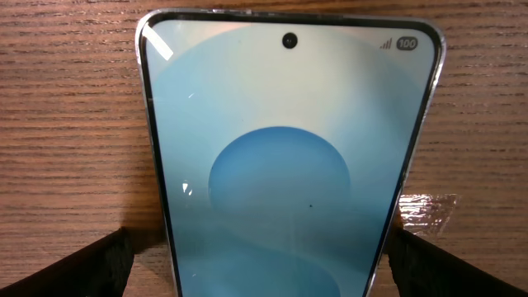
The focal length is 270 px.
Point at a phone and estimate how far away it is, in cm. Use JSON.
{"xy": [289, 94], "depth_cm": 6.6}
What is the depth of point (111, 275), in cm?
8.2
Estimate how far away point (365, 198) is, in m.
0.081
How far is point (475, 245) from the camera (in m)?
0.097
